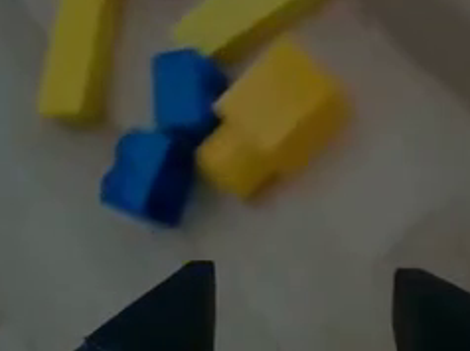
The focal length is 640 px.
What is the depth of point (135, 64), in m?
0.295
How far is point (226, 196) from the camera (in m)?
0.265
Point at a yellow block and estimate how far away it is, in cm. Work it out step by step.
Pixel: (76, 64)
Edge pixels: (52, 37), (113, 46)
Size in the image = sqrt((113 - 52)^2 + (46 - 37)^2) = 62 px
True size: about 2.8 cm
Distance = focal length * true size / size in the image = 640 * 2.8 / 62 = 28.9 cm
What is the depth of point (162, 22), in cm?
29.5
